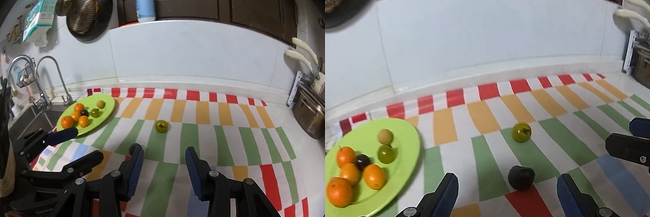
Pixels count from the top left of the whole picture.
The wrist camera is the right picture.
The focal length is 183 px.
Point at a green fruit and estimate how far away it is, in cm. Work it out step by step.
Pixel: (521, 132)
Endpoints: (511, 132), (531, 132)
Size in the image = 531 - 511 = 20 px
Physical size: about 2.9 cm
Distance = focal length * physical size / size in the image = 183 * 2.9 / 20 = 26.5 cm
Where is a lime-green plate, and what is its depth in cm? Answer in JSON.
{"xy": [402, 135], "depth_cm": 26.5}
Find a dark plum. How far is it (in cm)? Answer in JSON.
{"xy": [521, 178], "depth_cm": 19.4}
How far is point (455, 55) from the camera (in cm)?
34.9
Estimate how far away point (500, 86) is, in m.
0.40
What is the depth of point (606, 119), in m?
0.32
